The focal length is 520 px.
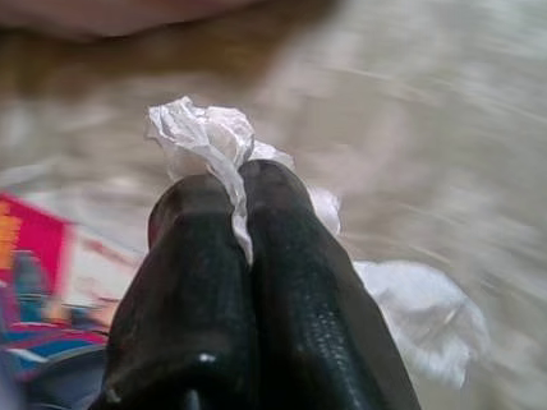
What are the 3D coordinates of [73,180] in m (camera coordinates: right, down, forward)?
(-0.121, -0.015, 0.299)

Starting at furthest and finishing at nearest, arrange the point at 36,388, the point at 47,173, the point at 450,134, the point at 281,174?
the point at 450,134 > the point at 47,173 > the point at 36,388 > the point at 281,174

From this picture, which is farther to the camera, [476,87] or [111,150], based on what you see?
[476,87]

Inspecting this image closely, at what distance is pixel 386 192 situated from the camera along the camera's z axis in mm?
319

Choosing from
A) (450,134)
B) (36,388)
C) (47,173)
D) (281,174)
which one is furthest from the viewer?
(450,134)

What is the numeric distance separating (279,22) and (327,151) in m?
0.098

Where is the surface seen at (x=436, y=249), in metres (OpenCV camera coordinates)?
(0.094, 0.026, 0.311)

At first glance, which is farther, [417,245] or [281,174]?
[417,245]

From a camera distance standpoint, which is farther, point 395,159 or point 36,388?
point 395,159

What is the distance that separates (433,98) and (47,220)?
252 millimetres

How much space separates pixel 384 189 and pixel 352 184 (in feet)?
0.064

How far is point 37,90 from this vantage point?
316 mm

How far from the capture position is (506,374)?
293 mm

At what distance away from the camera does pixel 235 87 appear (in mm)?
331

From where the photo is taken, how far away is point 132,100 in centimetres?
32.2

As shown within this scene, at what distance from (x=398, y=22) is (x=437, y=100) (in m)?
0.062

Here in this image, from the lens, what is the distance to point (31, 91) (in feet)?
1.032

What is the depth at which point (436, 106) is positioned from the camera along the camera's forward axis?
341 millimetres

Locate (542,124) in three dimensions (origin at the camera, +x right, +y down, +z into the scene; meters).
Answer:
(0.171, -0.052, 0.346)

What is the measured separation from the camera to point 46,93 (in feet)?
1.036

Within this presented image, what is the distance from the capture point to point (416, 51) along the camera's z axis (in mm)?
352

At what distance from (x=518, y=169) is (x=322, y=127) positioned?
124mm

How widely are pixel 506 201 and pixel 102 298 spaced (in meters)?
0.245
